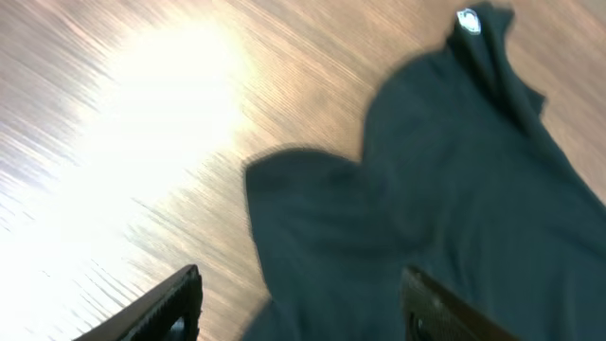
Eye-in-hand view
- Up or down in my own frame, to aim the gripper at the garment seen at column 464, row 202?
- down
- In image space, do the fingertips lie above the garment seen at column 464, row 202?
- no
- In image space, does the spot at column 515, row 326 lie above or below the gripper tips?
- below
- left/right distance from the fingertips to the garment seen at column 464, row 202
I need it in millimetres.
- right: 155 mm
